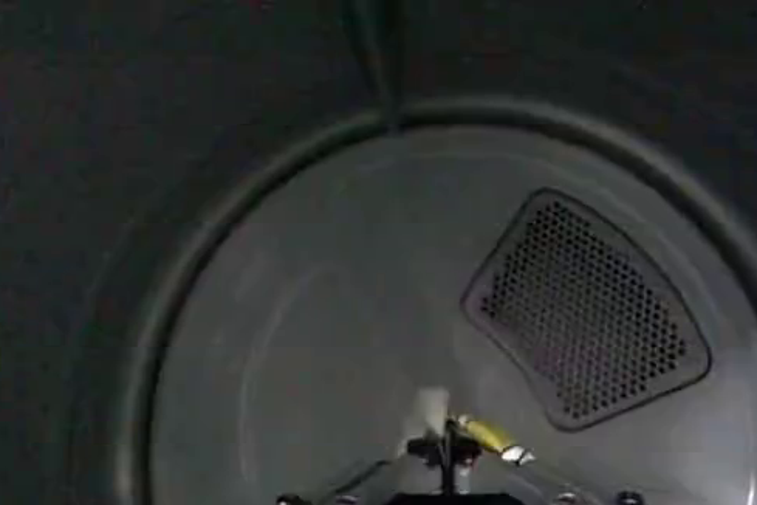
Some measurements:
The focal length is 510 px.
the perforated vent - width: 19.2 cm
